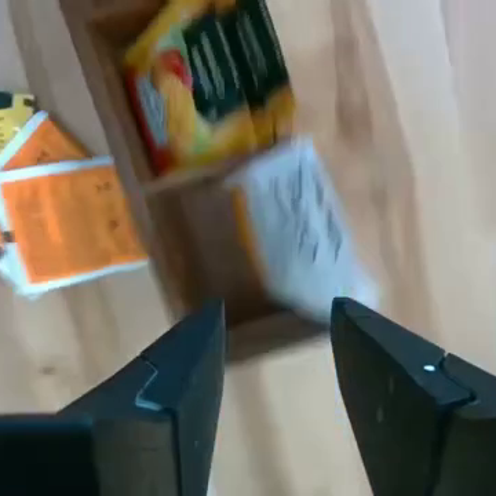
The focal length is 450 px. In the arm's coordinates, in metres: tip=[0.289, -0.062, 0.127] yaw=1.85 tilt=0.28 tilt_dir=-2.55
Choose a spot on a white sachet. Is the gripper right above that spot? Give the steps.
White sachet: at (298, 226)
Where the gripper would land: (285, 274)
Offset right in the picture ~ 0.005 m
Offset up in the picture ~ 0.020 m
Picture right, in the arm's axes = (cos(yaw), sin(yaw)) = (cos(1.85), sin(1.85)) = (-0.276, 0.961)
Picture up, in the arm's axes = (-sin(yaw), cos(yaw)) = (-0.961, -0.276)
Move = offset right * picture right + offset up * picture up = 0.005 * (-0.276, 0.961) + 0.020 * (-0.961, -0.276) = (-0.021, -0.001) m
Target = tip + move = (0.289, -0.062) + (-0.021, -0.001) = (0.268, -0.063) m
Length of the move = sqrt((-0.021)**2 + (-0.001)**2) = 0.021 m
Lined up (within 0.02 m)? 0.021 >= 0.02, so no
